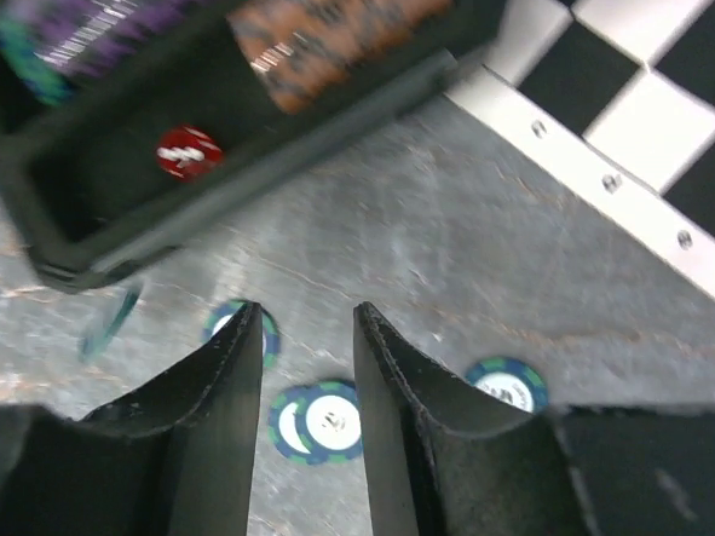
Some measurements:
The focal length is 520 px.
gripper opening for the red die = 2 cm
